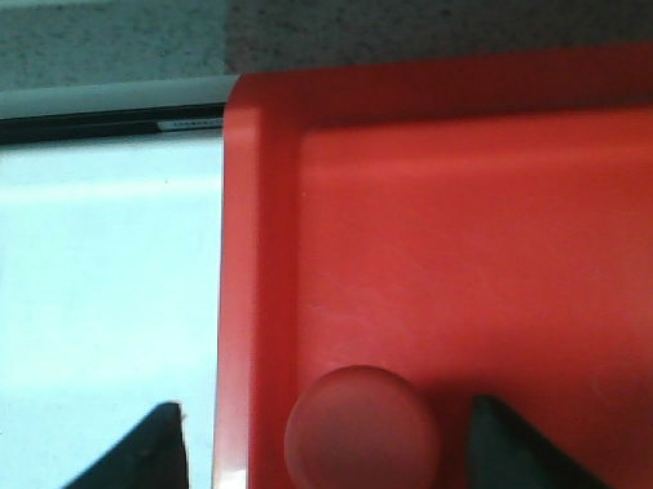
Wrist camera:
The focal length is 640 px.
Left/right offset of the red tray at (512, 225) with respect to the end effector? Approximately 7 cm right.
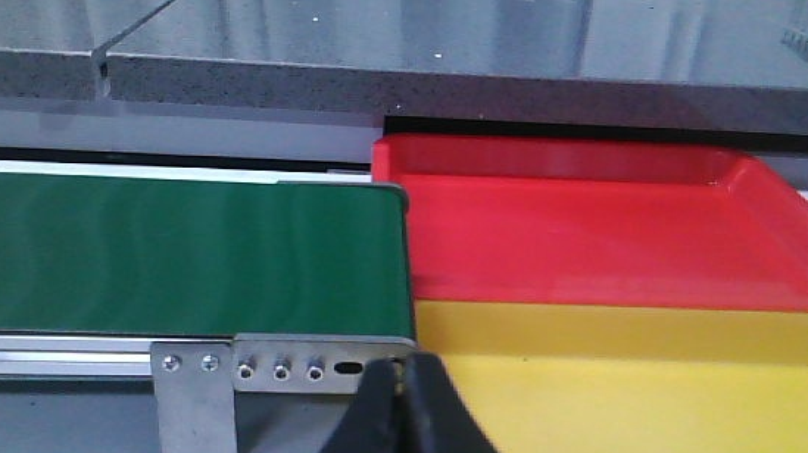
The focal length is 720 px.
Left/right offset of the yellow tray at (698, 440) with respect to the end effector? Approximately 14 cm right.
